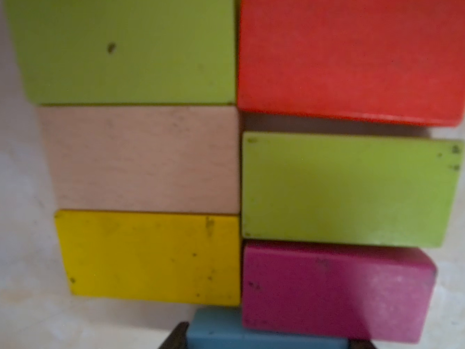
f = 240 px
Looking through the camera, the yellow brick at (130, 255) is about 8 centimeters away.
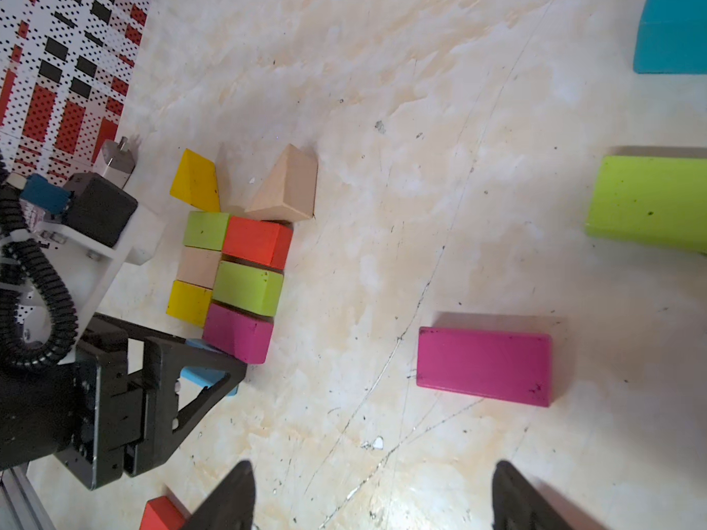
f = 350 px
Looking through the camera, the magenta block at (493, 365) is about 16 centimeters away.
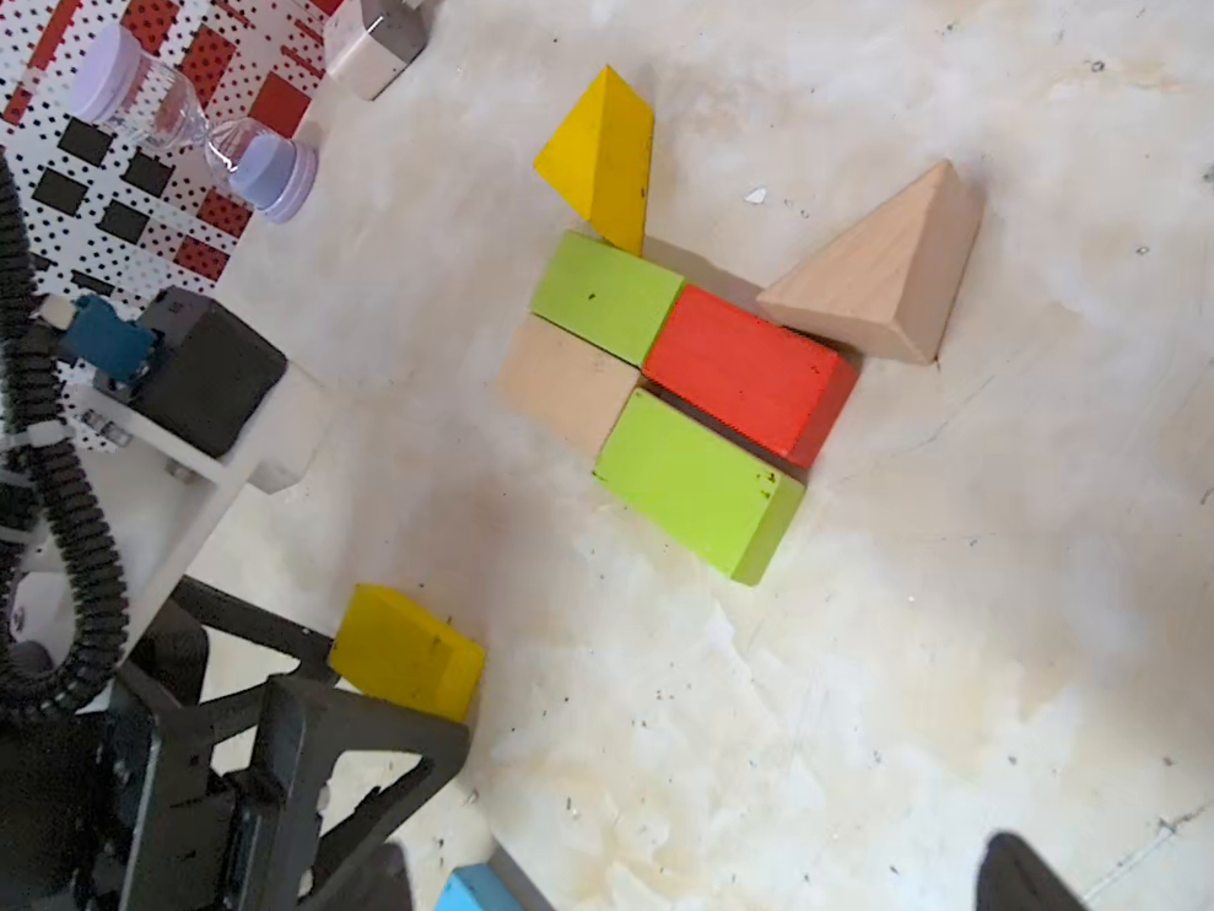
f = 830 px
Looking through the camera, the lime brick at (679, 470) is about 23 centimeters away.
